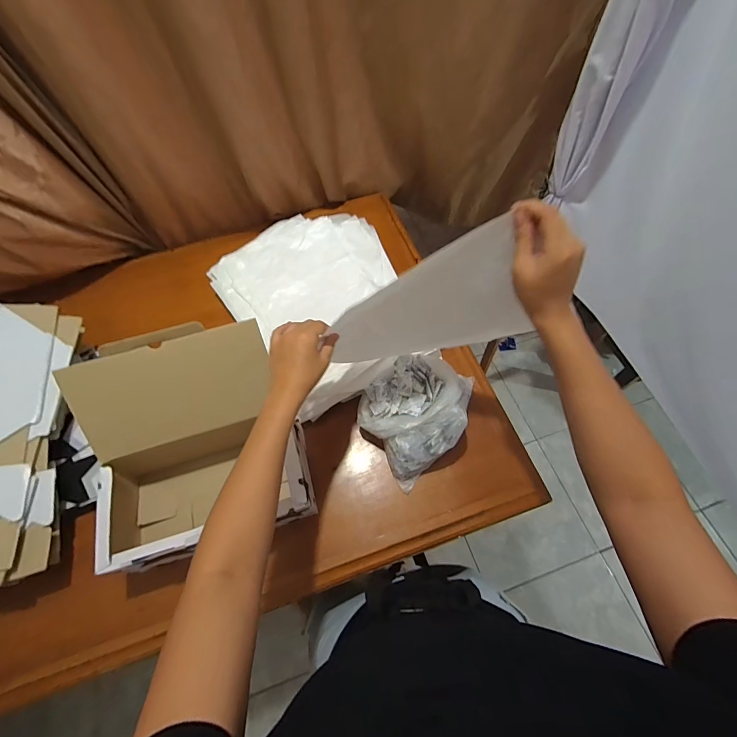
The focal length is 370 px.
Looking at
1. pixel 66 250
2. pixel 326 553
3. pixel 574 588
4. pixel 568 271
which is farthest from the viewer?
pixel 574 588

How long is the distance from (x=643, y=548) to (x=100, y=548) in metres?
0.603

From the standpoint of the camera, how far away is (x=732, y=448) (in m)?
0.611

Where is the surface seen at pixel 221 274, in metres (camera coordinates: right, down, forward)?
(-0.305, -0.194, 0.762)

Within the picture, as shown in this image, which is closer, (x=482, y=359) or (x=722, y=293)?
(x=722, y=293)

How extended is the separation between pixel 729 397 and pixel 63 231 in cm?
122.0

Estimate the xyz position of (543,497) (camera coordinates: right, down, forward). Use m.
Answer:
(0.278, 0.206, 0.584)

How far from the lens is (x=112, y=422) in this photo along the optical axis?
1.699ft

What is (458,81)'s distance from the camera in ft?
2.121

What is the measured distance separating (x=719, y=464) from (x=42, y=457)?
1.107 m

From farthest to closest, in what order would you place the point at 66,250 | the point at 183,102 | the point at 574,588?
the point at 574,588, the point at 66,250, the point at 183,102

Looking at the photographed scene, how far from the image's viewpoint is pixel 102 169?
673 millimetres

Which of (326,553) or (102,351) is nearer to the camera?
(102,351)

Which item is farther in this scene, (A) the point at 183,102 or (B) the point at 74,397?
(A) the point at 183,102

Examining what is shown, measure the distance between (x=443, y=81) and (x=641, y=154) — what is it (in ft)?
1.188

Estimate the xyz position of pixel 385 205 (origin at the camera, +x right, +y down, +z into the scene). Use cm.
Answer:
(4.2, -40.1, 90.1)

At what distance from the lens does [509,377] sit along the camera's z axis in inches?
57.01

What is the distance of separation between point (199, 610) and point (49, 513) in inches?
16.05

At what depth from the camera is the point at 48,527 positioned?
20.43 inches

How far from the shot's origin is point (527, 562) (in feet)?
3.894

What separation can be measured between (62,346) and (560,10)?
964 millimetres

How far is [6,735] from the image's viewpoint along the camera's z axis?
3.296 ft

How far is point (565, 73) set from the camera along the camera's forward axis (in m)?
0.635
